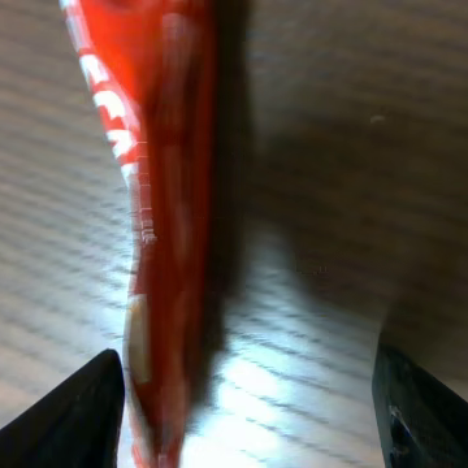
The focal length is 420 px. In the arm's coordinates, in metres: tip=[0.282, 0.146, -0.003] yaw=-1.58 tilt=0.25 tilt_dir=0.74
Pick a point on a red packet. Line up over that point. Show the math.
Red packet: pixel (143, 39)
Going straight down, the gripper lands at: (248, 362)
Gap right in the image ~ -0.013 m
Gap up in the image ~ 0.070 m
Image right, in the arm's axes = (cos(yaw), sin(yaw)) = (cos(-1.58), sin(-1.58)) = (-0.009, -1.000)
Image up, in the arm's axes = (-sin(yaw), cos(yaw)) = (1.000, -0.009)
Move = gap right * image right + gap up * image up = -0.013 * (-0.009, -1.000) + 0.070 * (1.000, -0.009) = (0.070, 0.012) m
Target = tip + move = (0.282, 0.146) + (0.070, 0.012) = (0.352, 0.158) m
Distance to move = sqrt(0.070**2 + 0.012**2) = 0.071 m
Lined up to begin with (within 0.02 m)? 0.071 >= 0.02, so no
